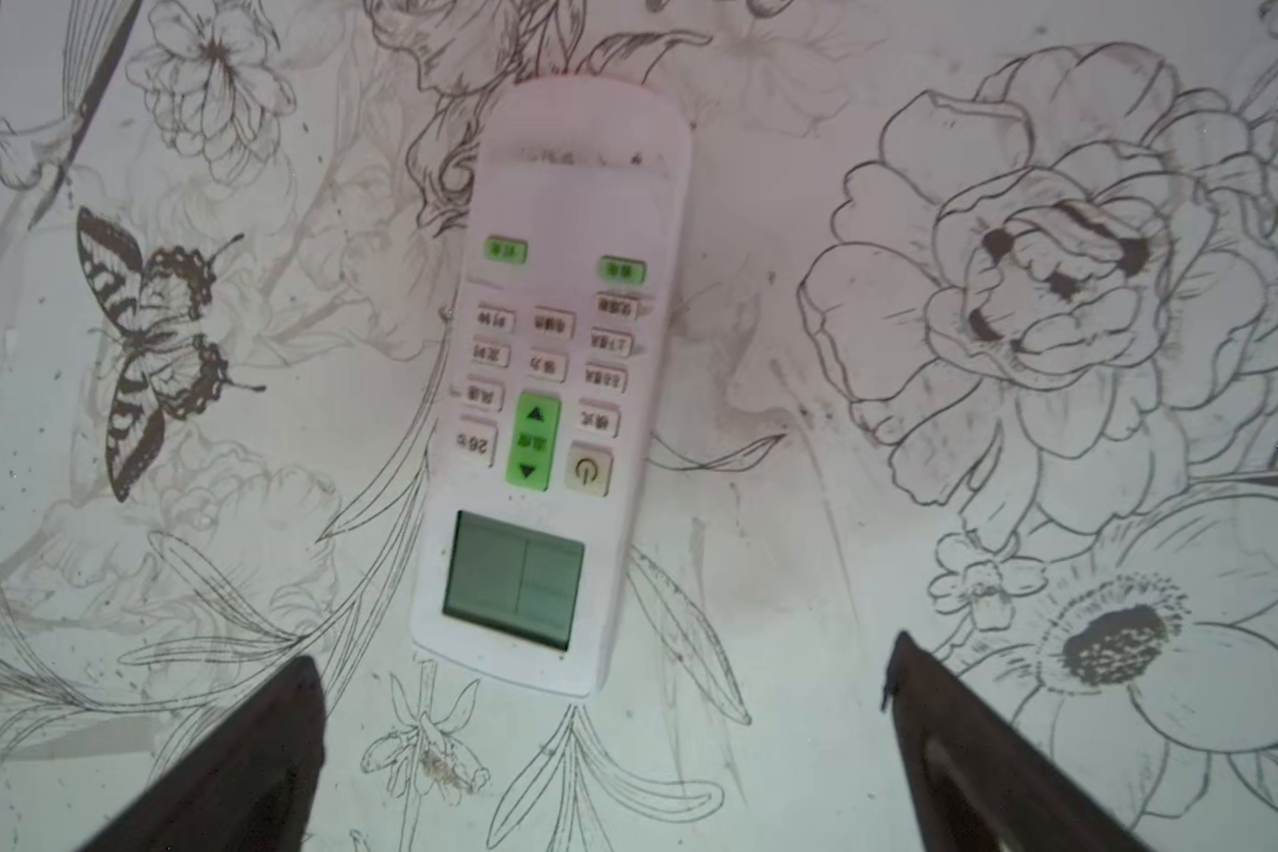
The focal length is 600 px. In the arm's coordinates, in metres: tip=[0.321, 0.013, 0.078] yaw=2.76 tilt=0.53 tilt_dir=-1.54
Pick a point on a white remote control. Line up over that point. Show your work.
White remote control: pixel (540, 443)
Going straight down, the gripper lands at: (660, 544)
Gap right in the picture ≈ -0.029 m
Gap up in the picture ≈ 0.028 m
Picture right, in the arm's axes = (cos(yaw), sin(yaw)) = (cos(2.76), sin(2.76)) = (-0.928, 0.372)
Picture up, in the arm's axes = (-sin(yaw), cos(yaw)) = (-0.372, -0.928)
Move = gap right × picture right + gap up × picture up = -0.029 × (-0.928, 0.372) + 0.028 × (-0.372, -0.928) = (0.016, -0.037) m
Goal = tip + move = (0.321, 0.013) + (0.016, -0.037) = (0.337, -0.024) m
Distance to move = √(0.016² + (-0.037)²) = 0.040 m
Already lined up (within 0.02 m)? 0.040 ≥ 0.02, so no
